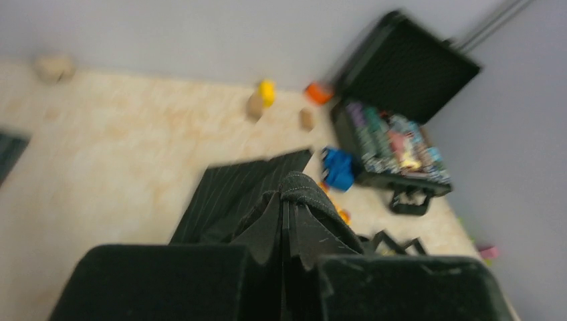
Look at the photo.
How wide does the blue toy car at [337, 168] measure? ~6.1 cm.
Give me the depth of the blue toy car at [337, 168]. ~56.8 cm.
